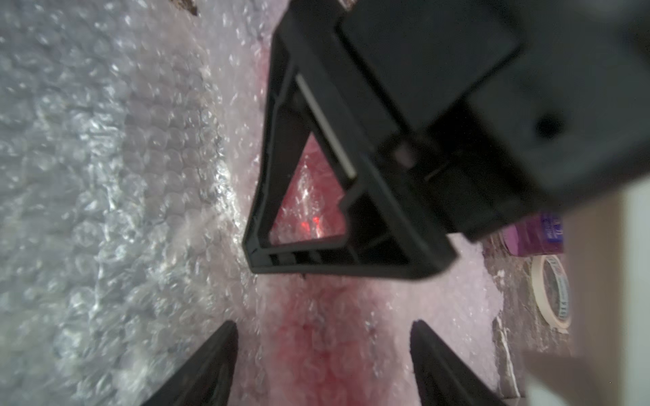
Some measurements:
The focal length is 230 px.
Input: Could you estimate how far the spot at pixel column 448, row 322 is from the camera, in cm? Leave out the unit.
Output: 20.0
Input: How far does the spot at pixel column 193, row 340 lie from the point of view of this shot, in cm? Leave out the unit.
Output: 11.0
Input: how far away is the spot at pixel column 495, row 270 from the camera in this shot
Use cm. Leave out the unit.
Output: 25.5
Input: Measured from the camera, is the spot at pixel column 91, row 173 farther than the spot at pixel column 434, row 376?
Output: Yes
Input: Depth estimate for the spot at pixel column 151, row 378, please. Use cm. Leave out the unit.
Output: 10.0
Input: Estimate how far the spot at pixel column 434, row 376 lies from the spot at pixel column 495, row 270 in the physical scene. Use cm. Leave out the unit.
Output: 23.9
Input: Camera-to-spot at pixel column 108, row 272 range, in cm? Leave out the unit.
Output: 10.0
